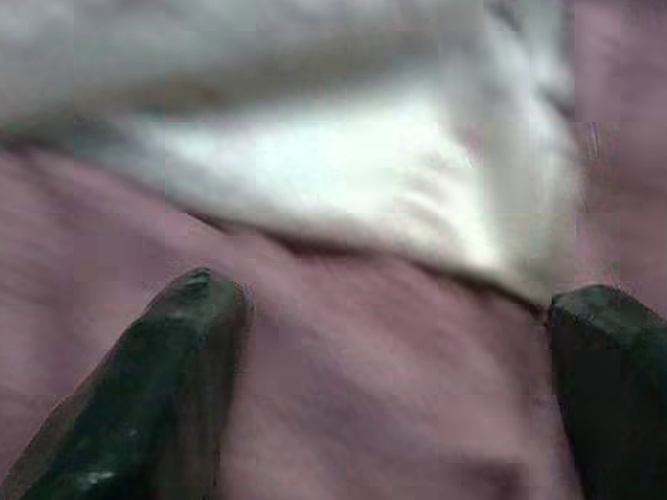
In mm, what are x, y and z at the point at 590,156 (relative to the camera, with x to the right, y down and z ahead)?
(51, -19, 116)

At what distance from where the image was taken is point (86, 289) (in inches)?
3.95

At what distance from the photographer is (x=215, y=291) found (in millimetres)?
86

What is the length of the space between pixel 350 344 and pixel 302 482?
0.074 feet

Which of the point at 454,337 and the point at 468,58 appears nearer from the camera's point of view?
the point at 454,337

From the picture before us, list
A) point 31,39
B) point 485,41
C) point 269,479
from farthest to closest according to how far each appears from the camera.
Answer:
point 485,41, point 31,39, point 269,479

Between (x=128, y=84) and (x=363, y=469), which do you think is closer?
(x=363, y=469)

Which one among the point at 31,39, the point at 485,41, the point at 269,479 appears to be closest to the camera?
the point at 269,479

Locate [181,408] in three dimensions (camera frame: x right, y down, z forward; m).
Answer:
(-0.017, 0.018, 0.065)

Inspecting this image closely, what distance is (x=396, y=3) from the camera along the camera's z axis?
116 millimetres

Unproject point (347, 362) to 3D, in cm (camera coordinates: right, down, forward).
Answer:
(0.2, 1.8, 9.1)

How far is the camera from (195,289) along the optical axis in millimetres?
86

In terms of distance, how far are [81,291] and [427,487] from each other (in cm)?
6.5

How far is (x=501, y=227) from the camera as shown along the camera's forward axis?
0.377 feet

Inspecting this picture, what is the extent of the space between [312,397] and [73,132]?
6.8cm

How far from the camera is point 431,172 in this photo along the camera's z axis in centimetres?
12.1

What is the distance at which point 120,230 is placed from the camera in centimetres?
10.7

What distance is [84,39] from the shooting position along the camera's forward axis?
10.3 centimetres

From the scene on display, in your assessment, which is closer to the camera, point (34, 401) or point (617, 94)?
point (34, 401)

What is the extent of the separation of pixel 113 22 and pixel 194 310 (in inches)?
2.22

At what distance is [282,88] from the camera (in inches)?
4.68

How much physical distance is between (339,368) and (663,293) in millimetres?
57

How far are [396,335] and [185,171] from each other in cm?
5.3
